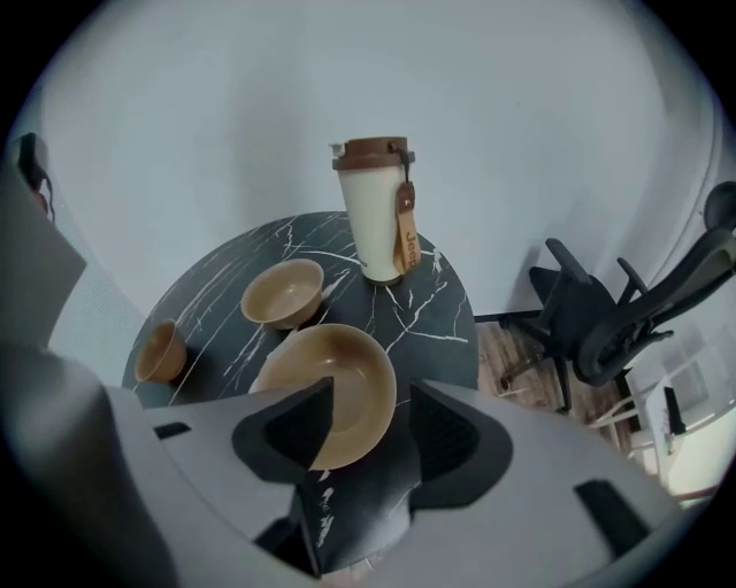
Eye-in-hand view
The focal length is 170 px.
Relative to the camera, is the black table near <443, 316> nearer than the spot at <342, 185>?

no

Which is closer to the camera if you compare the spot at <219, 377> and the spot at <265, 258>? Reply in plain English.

Measured from the camera, the closer of the spot at <219, 377> and the spot at <265, 258> is the spot at <219, 377>.

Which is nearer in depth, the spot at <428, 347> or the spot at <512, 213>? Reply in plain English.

Checking the spot at <428, 347> against the spot at <512, 213>, the one with less depth is the spot at <428, 347>.

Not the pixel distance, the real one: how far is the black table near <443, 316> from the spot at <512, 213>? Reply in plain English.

The distance from the black table near <443, 316> to the spot at <512, 213> is 63.7 cm.

